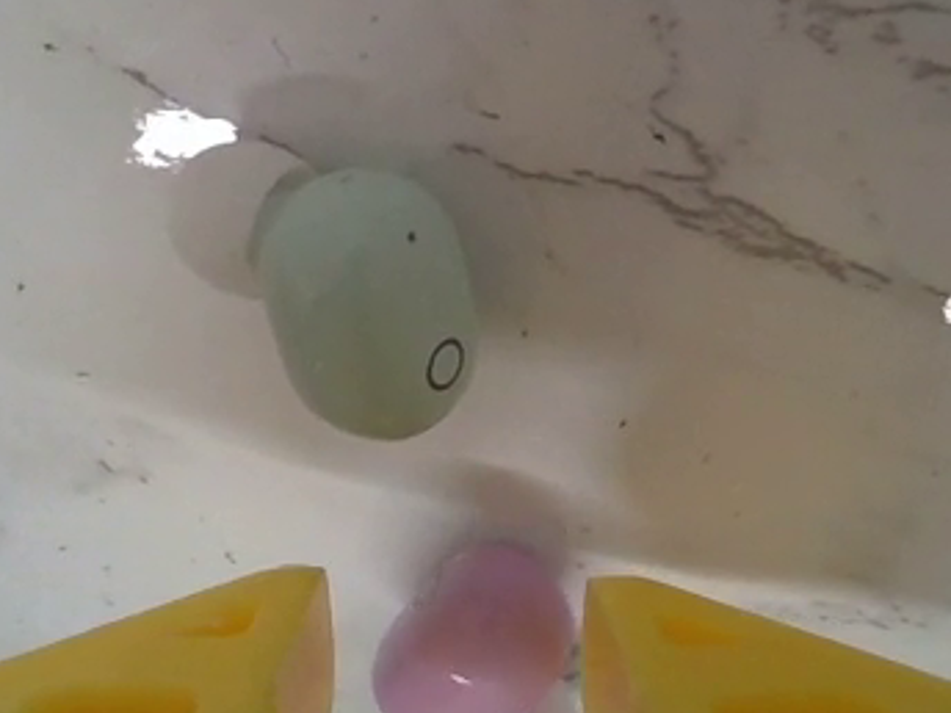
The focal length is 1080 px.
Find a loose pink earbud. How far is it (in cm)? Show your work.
Pixel: (476, 645)
Edges: (414, 600), (543, 700)
Apparent span = √((543 - 414)² + (700 - 600)²) = 163 px
Real span ≈ 1.5 cm
Distance from the camera = focal length × real span / apparent span = 1080 × 1.5 / 163 = 9.9 cm
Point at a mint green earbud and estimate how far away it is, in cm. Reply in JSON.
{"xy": [369, 299], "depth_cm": 7.7}
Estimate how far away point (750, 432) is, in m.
0.090
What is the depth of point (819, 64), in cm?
7.5
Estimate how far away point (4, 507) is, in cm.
11.8
